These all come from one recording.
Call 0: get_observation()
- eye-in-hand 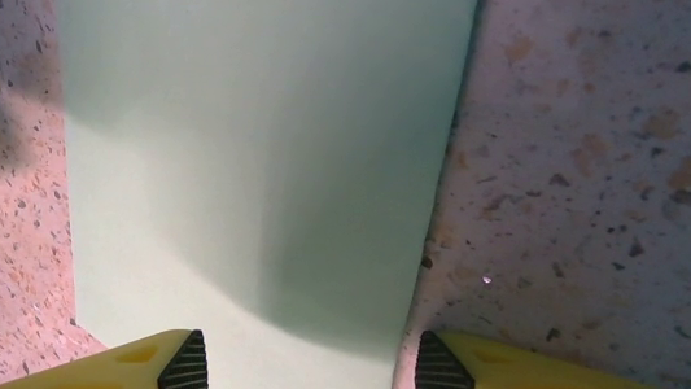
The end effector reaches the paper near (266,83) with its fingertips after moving 0.9 cm left, 4.4 cm up and 2.3 cm forward.
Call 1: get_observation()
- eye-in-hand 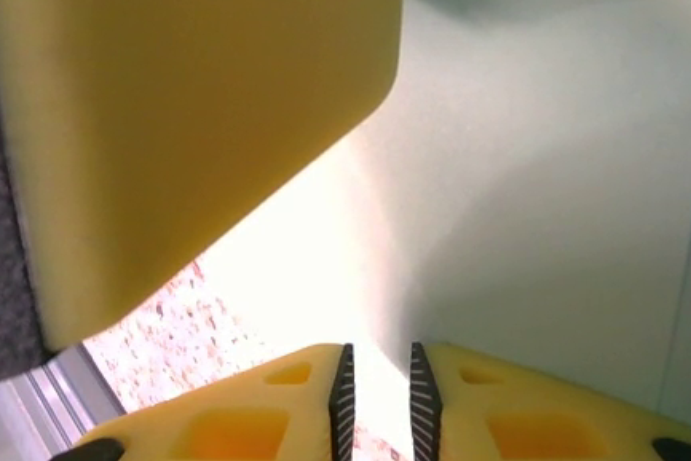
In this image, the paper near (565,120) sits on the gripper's right.
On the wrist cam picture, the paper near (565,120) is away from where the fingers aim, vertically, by 4.4 cm up.
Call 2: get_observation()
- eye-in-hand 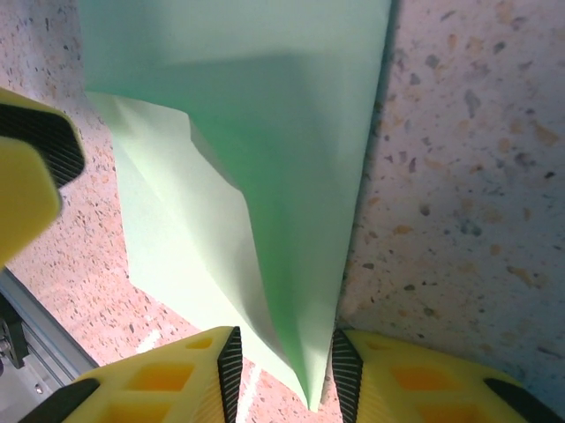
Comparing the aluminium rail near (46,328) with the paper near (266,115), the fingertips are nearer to the paper.
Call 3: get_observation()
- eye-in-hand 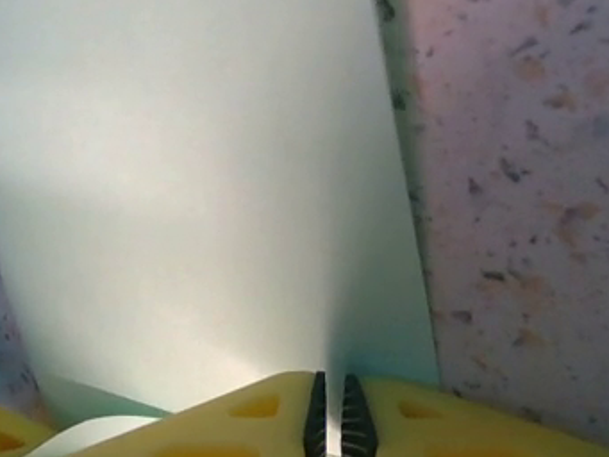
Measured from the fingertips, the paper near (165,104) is 4.8 cm away.
